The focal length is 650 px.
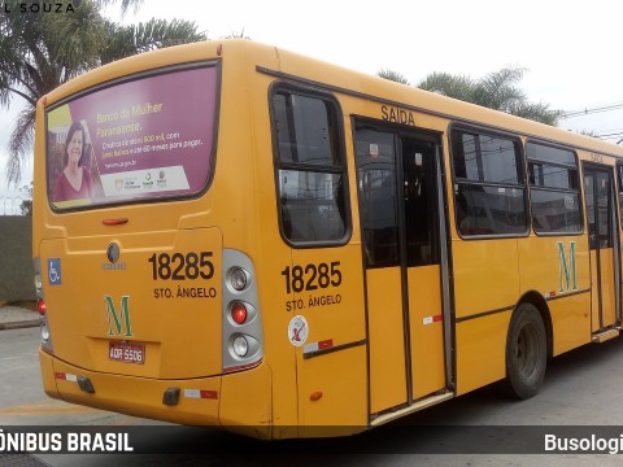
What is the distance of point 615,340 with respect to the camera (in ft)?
33.3

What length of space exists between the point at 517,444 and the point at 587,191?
4.10m

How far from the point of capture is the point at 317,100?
177 inches

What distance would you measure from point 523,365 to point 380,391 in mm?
2755

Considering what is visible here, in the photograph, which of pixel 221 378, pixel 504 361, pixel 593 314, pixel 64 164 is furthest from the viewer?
pixel 593 314

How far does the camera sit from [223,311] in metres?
3.95

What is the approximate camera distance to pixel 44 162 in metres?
5.37

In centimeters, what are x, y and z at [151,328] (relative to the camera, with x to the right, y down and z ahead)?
(-104, 62, 428)

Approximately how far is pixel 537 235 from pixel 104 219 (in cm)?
452

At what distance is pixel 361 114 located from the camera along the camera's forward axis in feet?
15.7

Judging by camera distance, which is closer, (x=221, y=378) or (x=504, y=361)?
(x=221, y=378)

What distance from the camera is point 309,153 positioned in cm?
436

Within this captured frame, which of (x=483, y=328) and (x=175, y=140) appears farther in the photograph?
(x=483, y=328)

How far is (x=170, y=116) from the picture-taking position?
4332 mm

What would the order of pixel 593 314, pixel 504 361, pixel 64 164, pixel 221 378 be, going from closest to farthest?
pixel 221 378 < pixel 64 164 < pixel 504 361 < pixel 593 314

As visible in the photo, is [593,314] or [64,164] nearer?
[64,164]

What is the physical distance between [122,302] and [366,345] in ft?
5.58

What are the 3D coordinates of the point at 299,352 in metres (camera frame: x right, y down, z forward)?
(-0.08, 0.74, 4.07)

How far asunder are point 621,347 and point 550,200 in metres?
3.62

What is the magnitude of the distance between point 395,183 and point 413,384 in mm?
1593

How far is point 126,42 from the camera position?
14.0 m

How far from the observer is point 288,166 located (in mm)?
4197

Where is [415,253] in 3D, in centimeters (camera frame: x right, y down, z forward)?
(85, 16, 520)
